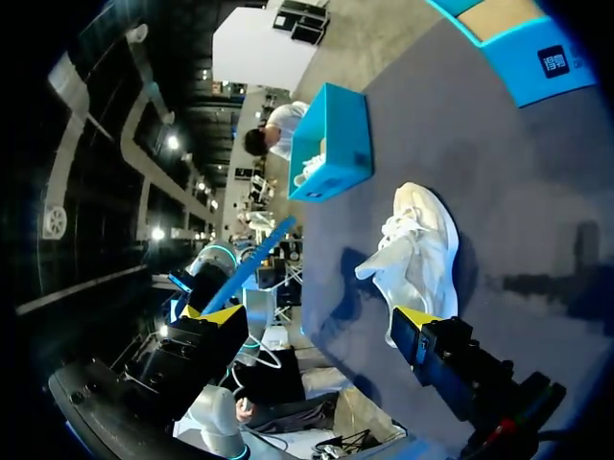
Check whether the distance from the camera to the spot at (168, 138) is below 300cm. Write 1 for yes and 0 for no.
0
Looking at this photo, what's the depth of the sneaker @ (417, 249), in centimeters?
~26.1cm
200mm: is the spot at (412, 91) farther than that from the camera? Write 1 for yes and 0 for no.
1
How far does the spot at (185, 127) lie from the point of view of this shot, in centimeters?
~563.1cm
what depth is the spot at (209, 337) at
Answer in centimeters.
~6.7cm
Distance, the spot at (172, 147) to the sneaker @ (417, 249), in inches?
~324.2in
